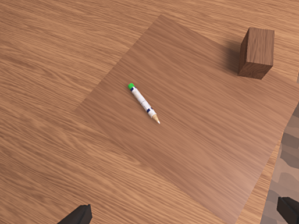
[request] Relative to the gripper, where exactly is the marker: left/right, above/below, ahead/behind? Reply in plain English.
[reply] It needs 4.8 centimeters left, 0.9 centimeters up and 29.5 centimeters forward.
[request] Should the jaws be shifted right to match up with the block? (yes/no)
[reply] yes
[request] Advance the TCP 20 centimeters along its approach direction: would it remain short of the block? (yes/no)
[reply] yes
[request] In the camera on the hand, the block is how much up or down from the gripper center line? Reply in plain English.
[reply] Just 10.4 centimeters up.
